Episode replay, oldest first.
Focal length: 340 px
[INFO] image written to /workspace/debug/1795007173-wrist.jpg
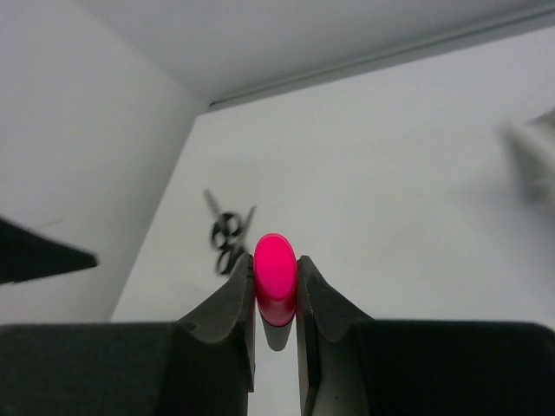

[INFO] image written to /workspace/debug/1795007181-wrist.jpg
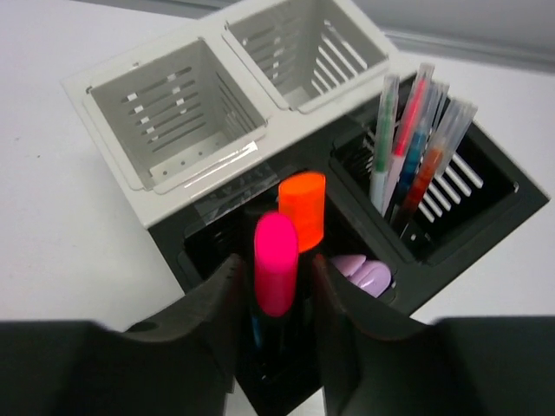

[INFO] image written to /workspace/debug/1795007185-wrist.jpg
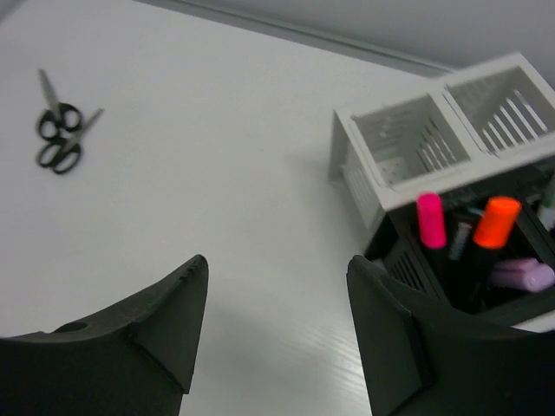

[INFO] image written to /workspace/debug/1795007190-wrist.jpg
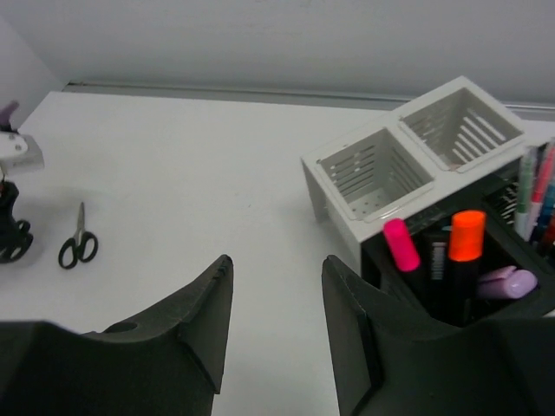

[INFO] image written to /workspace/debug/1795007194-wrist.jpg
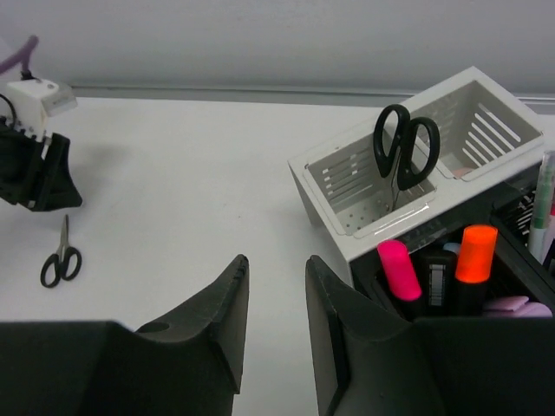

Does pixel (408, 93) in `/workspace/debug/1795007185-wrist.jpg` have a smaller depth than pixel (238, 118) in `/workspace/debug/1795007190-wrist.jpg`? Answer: yes
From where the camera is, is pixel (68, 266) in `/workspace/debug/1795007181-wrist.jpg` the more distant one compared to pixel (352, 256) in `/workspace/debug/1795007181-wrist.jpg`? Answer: yes
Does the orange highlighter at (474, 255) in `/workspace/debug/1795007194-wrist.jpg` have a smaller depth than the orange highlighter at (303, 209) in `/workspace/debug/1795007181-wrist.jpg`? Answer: no
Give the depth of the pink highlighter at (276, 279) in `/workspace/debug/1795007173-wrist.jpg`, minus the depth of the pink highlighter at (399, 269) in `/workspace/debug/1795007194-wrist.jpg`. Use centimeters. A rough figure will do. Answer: -8 centimetres
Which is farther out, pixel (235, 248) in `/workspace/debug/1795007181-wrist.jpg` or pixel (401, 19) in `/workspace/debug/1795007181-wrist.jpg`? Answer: pixel (401, 19) in `/workspace/debug/1795007181-wrist.jpg`
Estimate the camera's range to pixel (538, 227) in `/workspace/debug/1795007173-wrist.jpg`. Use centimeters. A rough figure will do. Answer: about 29 centimetres
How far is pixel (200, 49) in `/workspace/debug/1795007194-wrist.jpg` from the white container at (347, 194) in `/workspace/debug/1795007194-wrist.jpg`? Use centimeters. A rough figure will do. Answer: about 40 centimetres
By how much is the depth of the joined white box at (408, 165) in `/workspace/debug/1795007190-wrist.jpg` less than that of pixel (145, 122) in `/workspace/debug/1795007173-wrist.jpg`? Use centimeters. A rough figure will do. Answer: 47 centimetres
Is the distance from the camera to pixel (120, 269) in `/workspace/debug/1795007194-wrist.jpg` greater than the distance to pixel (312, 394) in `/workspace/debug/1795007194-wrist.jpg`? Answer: yes
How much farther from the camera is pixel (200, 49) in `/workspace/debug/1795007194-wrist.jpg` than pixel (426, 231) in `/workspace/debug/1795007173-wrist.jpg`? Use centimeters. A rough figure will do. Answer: 23 centimetres
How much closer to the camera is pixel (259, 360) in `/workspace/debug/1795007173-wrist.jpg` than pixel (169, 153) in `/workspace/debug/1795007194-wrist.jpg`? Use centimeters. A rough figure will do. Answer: 11 centimetres
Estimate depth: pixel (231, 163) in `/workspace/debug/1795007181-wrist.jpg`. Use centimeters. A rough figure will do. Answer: about 18 centimetres
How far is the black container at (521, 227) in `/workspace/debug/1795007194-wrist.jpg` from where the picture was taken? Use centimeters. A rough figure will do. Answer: about 25 centimetres
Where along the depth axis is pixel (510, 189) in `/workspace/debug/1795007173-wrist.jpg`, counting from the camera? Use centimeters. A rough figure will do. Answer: about 32 centimetres
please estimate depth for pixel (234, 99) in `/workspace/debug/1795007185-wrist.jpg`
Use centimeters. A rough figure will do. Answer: about 49 centimetres
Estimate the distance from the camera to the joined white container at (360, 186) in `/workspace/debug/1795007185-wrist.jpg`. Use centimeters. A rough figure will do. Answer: about 35 centimetres
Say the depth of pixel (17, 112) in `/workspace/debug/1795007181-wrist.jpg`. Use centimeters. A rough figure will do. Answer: about 33 centimetres
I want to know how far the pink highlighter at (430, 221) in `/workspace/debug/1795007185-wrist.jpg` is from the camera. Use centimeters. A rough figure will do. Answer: about 24 centimetres
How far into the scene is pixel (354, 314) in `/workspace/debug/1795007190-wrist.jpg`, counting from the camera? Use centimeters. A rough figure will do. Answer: about 8 centimetres
